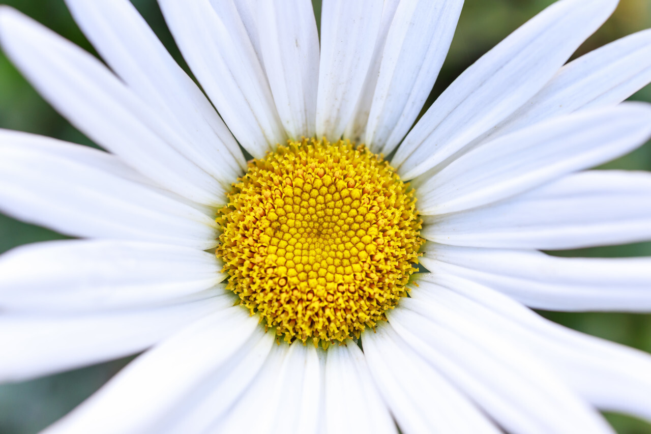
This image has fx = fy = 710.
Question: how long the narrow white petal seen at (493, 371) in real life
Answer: 2.5 cm.

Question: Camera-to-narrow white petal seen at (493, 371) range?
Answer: 7.0 cm.

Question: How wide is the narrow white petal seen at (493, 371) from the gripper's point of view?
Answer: 0.7 cm.

